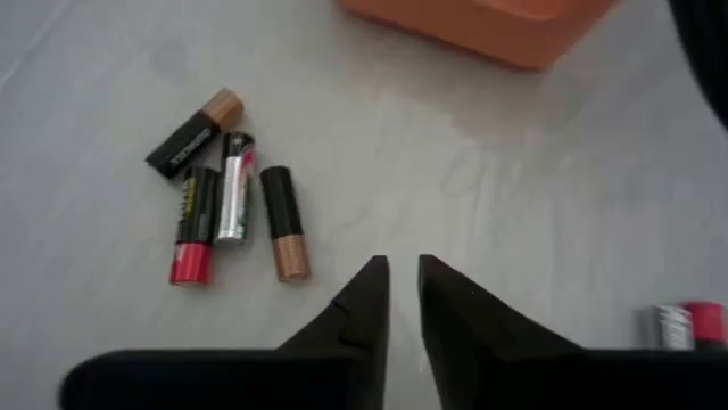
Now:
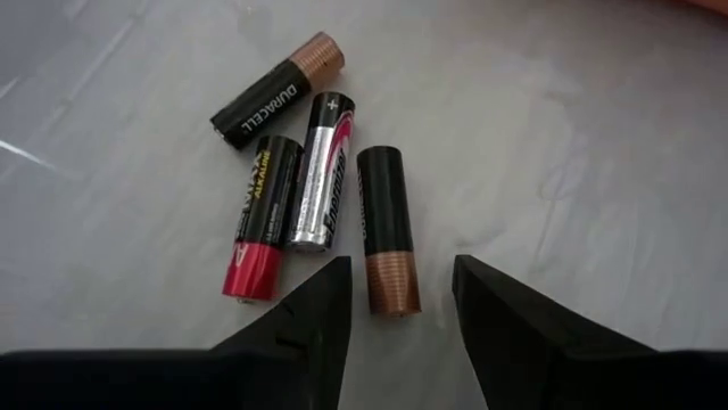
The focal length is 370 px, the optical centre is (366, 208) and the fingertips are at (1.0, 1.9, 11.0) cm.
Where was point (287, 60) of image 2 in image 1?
[199, 112]
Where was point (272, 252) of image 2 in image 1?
[204, 248]
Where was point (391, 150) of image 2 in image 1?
[283, 169]
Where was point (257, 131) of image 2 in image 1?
[183, 163]
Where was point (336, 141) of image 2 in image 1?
[242, 166]
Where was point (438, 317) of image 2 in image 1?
[323, 275]
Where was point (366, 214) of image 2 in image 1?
[270, 213]
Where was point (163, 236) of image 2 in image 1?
[116, 247]
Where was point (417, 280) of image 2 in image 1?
[308, 252]
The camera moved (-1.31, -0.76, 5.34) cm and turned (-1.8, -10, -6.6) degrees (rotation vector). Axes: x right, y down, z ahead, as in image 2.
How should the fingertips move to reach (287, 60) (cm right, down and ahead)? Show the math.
In image 1: (199, 112)
Lens distortion: small
With the camera's turn undone = (199, 112) rotated by (1.8, 10, 6.6) degrees = (282, 91)
Shift in y = 91 - 60 = 31 px
Pixels from centre = 91 - 208 = -117 px
Depth = (focal length * move down - pixels from centre * move ahead) / shift = (370 * (-0.76) - (-117) * 5.34) / 31 = (-281.2 - (-624.78)) / 31 = 343.58 / 31 = 11.1 cm
Right of the camera = (x - centre x) * depth / focal length = (287 - 366) * 11.1 / 370 = -2.4 cm
Down from the camera = (y - centre y) * depth / focal length = (60 - 208) * 11.1 / 370 = -4.4 cm
Offset = (right, down, depth) - fingertips = (-2.4, -4.4, 11.1) - (1.0, 1.9, 11.0) = (-3.4, -6.3, 0.1) cm
If I closed now, would that point be between the fingertips? no
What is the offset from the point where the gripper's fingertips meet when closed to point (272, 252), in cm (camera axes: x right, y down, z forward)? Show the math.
In image 1: (204, 248)
Lens distortion: small
With the camera's turn undone = (204, 248) rotated by (1.8, 10, 6.6) degrees = (274, 220)
Shift in y = 220 - 252 = -32 px
Pixels from centre = 220 - 208 = 12 px
Depth = (focal length * move down - pixels from centre * move ahead) / shift = (370 * (-0.76) - 12 * 5.34) / (-32) = (-281.2 - 64.08) / (-32) = -345.28 / (-32) = 10.8 cm
Right of the camera = (x - centre x) * depth / focal length = (272 - 366) * 10.8 / 370 = -2.7 cm
Down from the camera = (y - centre y) * depth / focal length = (252 - 208) * 10.8 / 370 = 1.3 cm
Offset = (right, down, depth) - fingertips = (-2.7, 1.3, 10.8) - (1.0, 1.9, 11.0) = (-3.7, -0.6, -0.2) cm
If I closed now, would that point be between the fingertips? maybe
